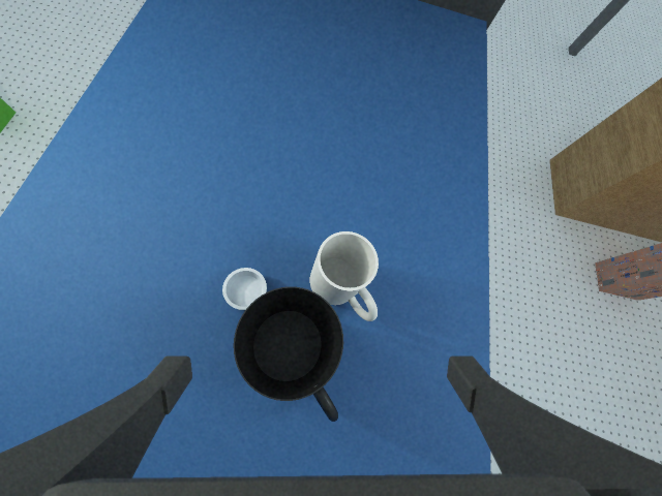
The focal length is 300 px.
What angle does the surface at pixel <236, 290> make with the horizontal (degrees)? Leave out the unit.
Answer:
2
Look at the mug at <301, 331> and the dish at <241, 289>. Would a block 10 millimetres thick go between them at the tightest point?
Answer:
yes
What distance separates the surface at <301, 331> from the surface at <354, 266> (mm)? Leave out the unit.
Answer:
111
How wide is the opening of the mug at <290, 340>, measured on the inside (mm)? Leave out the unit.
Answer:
96
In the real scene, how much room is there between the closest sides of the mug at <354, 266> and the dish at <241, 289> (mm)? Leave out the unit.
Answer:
58
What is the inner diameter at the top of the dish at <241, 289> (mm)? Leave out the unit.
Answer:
45
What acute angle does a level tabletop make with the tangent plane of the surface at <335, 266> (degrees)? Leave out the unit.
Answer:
0
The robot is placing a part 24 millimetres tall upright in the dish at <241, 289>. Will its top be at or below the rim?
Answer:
no
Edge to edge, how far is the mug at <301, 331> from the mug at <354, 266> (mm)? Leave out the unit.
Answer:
21
